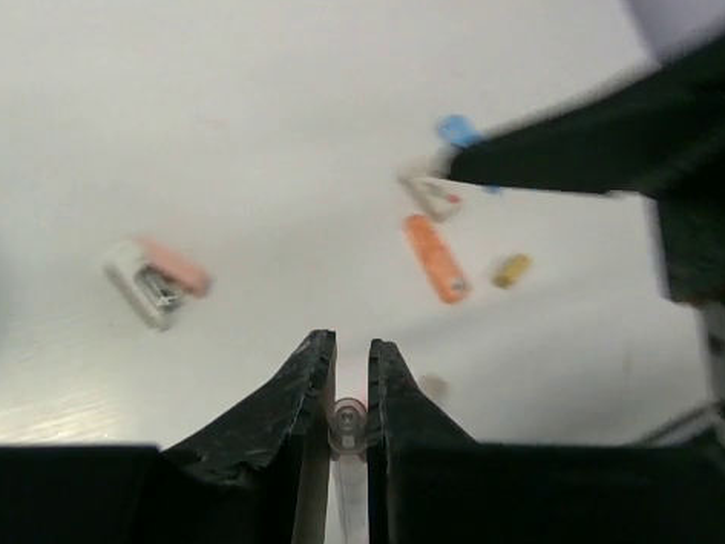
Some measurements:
[INFO] camera-nearest of pixel (707, 69) and the metal clip seen at (160, 279): pixel (707, 69)
[INFO] camera depth of pixel (256, 412): 94 millimetres
[INFO] nearer item, pixel (186, 118) vs pixel (678, 276): pixel (678, 276)
[INFO] depth at pixel (532, 440): 522 millimetres
[INFO] pixel (685, 204) depth estimate: 183 millimetres
